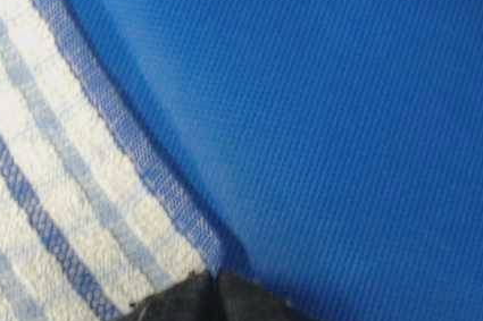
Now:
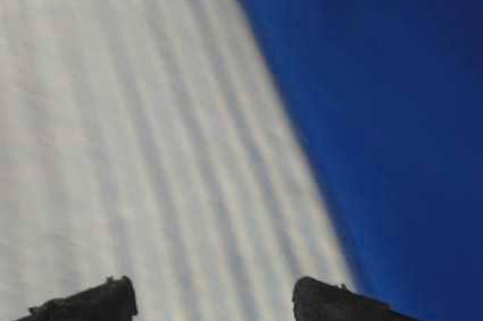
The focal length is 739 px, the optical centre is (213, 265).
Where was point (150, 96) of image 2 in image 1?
out of view
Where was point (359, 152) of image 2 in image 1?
out of view
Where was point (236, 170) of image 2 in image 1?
out of view
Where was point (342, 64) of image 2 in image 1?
out of view
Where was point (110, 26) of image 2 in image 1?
out of view
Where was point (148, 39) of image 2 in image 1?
out of view
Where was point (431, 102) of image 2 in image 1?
out of view
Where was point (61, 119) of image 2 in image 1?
out of view
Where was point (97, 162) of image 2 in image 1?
out of view
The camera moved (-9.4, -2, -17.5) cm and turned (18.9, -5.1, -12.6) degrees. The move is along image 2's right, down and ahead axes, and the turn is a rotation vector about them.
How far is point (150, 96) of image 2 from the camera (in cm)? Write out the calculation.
In image 1: out of view, so can't triangulate
Depth by eye ≈ 43.1 cm
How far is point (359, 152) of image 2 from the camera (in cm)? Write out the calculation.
In image 1: out of view, so can't triangulate
Depth by eye ≈ 41.2 cm
